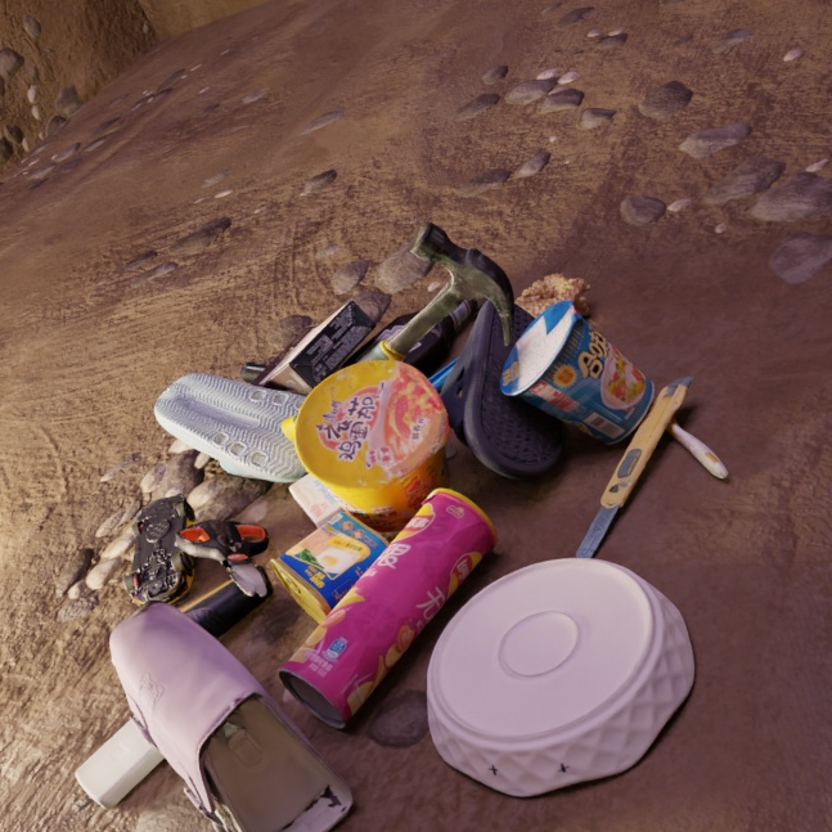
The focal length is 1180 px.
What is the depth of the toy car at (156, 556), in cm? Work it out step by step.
Edges: (163, 498), (157, 602)
Real size across the view ~ 10.9 cm
Apparent size = sqrt((163 - 157)**2 + (602 - 498)**2) = 104 px
Distance = focal length * real size / apparent size = 1180 * 10.9 / 104 = 123.7 cm
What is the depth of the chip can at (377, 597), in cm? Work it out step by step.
Edges: (474, 503), (306, 707)
Real size across the view ~ 21.7 cm
Apparent size = sqrt((474 - 306)**2 + (707 - 503)**2) = 264 px
Distance = focal length * real size / apparent size = 1180 * 21.7 / 264 = 97.0 cm
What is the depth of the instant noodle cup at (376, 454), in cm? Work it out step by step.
Edges: (322, 381), (434, 489)
Real size across the view ~ 14.4 cm
Apparent size = sqrt((434 - 322)**2 + (489 - 381)**2) = 156 px
Distance = focal length * real size / apparent size = 1180 * 14.4 / 156 = 108.9 cm
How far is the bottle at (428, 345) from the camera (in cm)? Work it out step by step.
Edges: (353, 361), (478, 304)
Real size across the view ~ 15.4 cm
Apparent size = sqrt((478 - 353)**2 + (361 - 304)**2) = 137 px
Distance = focal length * real size / apparent size = 1180 * 15.4 / 137 = 132.6 cm
